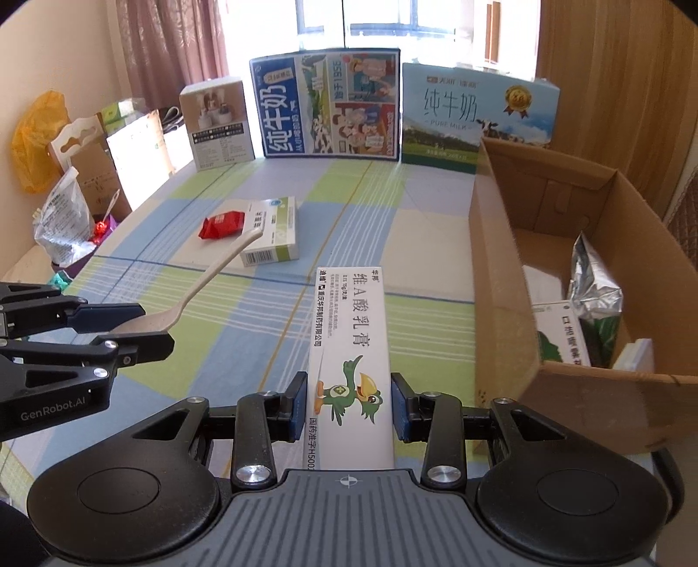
estimated depth of the spot at (625, 300)	0.30 m
far object the spot at (186, 106) vs the spot at (518, 510)	the spot at (186, 106)
closer: the spot at (469, 133) or the spot at (483, 272)	the spot at (483, 272)
the spot at (235, 64) vs the spot at (120, 144) farther	the spot at (235, 64)
distance from the spot at (469, 133) to the spot at (186, 106)	0.54 m
